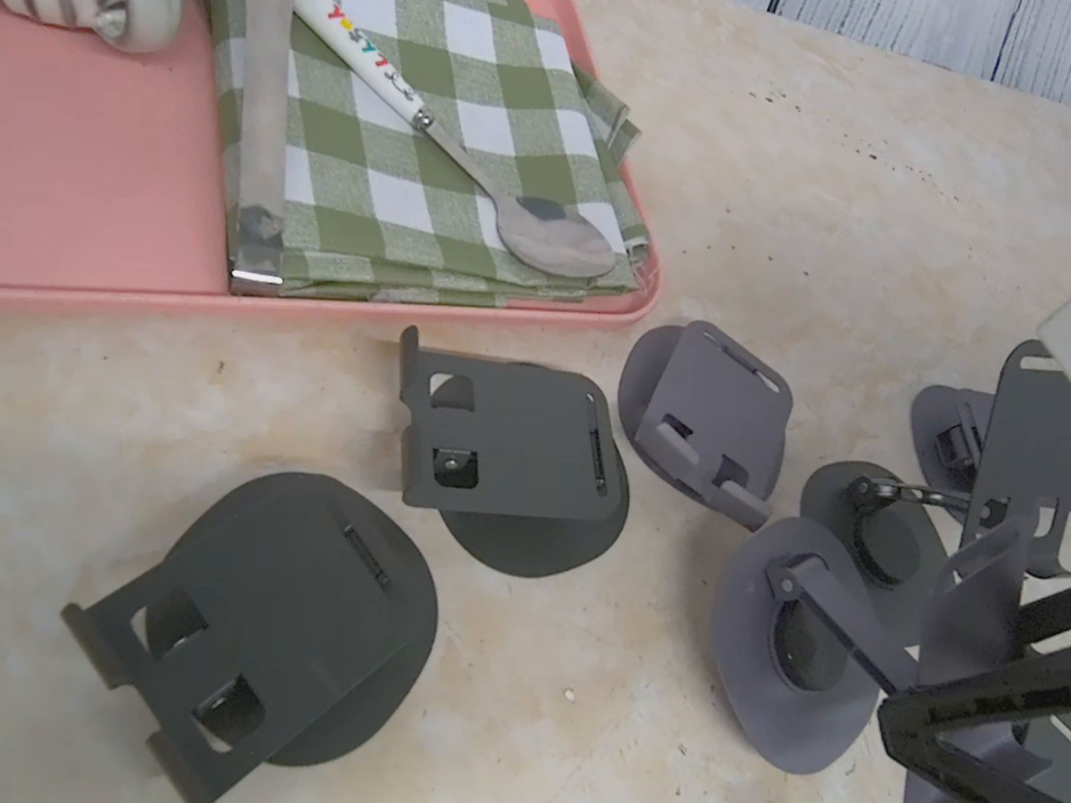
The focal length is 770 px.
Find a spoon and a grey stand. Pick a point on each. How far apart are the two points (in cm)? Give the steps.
Spoon: at (550, 238), depth ≈ 31.2 cm
Grey stand: at (513, 462), depth ≈ 26.7 cm
Gap across the image ≈ 8.6 cm
Depth gap = 31.2 − 26.7 = 4.5 cm
Distance = √(gap across the image² + depth gap²) = √(8.6² + 4.5²) = 9.7 cm
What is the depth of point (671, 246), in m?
0.378
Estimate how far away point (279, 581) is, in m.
0.219
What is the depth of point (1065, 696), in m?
0.170
